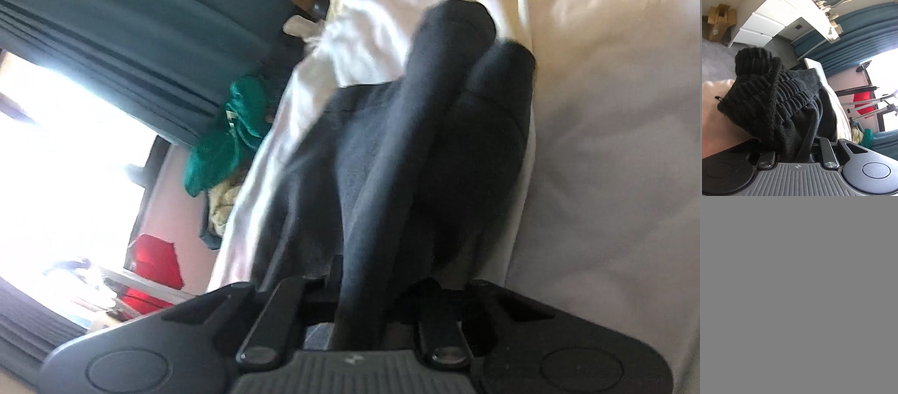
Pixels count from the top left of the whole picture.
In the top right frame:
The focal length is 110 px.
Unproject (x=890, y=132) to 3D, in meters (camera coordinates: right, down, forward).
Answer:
(1.357, 0.486, 1.218)

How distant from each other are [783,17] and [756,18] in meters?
0.223

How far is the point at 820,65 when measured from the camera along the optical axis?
128.1 cm

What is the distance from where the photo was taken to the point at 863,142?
1.306 metres

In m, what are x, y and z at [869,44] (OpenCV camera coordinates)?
(1.020, -0.814, 1.303)

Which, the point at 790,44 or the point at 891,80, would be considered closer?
the point at 891,80

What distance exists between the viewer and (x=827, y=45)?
1601 millimetres

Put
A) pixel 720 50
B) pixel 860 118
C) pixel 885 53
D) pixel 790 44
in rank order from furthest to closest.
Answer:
pixel 790 44 → pixel 885 53 → pixel 860 118 → pixel 720 50

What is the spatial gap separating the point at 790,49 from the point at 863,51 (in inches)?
45.34

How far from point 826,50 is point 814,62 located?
25.50 inches

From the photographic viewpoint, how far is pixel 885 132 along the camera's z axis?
128.0 centimetres

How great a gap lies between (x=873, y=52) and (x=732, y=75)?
174.8 centimetres

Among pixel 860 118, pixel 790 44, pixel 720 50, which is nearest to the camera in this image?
pixel 720 50

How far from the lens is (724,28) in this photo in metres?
0.650

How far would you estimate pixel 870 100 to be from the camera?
100.9 cm

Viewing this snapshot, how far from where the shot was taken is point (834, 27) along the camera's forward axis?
1.269m

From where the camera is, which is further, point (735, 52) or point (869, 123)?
point (869, 123)

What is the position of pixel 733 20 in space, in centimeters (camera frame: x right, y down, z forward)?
(-56.4, -68.5, 67.5)

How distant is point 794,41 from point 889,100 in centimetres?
167.2

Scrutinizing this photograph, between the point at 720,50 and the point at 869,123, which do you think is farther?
the point at 869,123

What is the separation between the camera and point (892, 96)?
34.90 inches

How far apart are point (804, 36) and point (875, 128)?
187.5 cm

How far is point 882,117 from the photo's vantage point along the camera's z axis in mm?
1444
